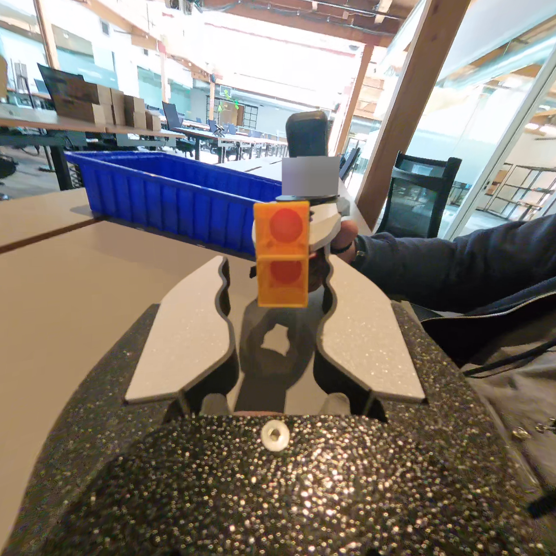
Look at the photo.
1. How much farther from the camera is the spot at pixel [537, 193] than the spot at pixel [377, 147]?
174.2 centimetres.
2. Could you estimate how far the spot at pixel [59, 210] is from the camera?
44.4 centimetres.
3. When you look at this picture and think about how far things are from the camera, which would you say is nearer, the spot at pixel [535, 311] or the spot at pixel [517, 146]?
The spot at pixel [535, 311].
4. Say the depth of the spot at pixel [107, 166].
40.1 centimetres.
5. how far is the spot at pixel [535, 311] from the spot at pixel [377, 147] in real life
153.1 centimetres.
